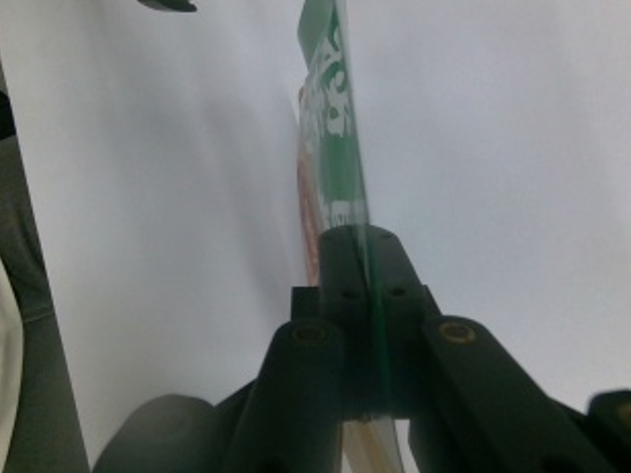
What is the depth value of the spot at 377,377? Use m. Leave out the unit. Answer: 0.082
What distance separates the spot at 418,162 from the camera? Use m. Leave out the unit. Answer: 0.287
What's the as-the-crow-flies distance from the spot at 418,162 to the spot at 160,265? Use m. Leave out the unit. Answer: 0.181
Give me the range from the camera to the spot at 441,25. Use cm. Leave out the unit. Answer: 28.8
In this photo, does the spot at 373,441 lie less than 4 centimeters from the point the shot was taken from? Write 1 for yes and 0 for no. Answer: 0
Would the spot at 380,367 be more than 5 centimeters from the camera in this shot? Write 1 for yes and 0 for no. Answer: 1
